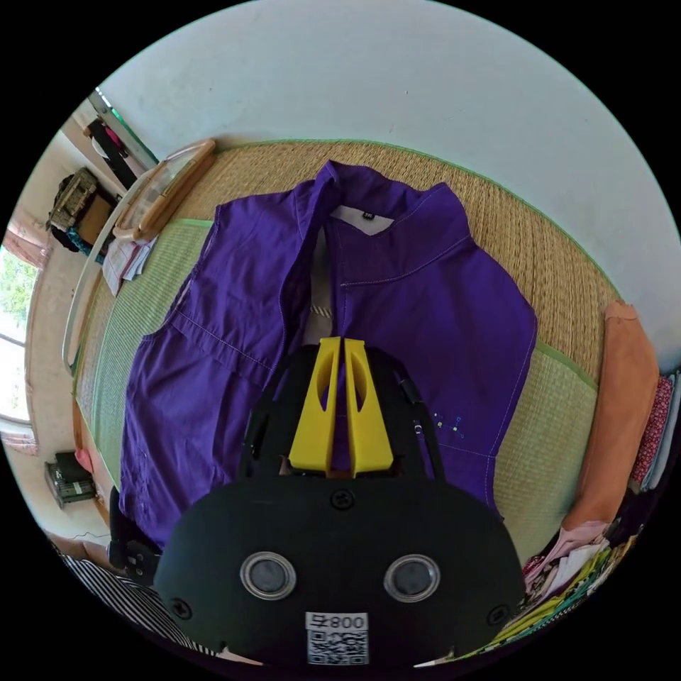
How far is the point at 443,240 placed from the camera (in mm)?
211

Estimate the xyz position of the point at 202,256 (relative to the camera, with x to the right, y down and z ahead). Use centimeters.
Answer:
(-25.0, -15.8, 28.0)

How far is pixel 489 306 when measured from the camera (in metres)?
0.202

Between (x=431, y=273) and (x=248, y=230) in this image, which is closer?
(x=431, y=273)

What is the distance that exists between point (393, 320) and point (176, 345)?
1.088ft

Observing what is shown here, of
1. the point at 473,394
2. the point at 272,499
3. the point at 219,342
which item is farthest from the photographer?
the point at 219,342

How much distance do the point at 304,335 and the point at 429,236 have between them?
7.90 inches

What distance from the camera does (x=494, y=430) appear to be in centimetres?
18.5

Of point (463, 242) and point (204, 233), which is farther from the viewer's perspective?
point (204, 233)

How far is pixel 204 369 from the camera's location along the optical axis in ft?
0.797

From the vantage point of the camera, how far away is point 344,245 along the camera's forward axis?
208 mm

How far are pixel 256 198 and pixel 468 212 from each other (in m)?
0.343

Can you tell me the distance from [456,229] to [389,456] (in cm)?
26.6

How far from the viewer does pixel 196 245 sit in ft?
0.972

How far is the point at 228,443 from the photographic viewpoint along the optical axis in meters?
0.217

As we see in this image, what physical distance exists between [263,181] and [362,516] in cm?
48.0

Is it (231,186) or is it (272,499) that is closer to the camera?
(272,499)

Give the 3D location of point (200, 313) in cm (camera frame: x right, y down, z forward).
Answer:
(-22.1, -5.1, 25.9)

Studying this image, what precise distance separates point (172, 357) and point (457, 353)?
0.414 m

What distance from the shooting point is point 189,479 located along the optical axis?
0.712 ft

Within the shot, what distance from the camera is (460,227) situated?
0.202 meters

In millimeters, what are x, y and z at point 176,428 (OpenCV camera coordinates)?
(-270, 134, 238)

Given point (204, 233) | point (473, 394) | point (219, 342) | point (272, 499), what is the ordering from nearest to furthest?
point (272, 499), point (473, 394), point (219, 342), point (204, 233)
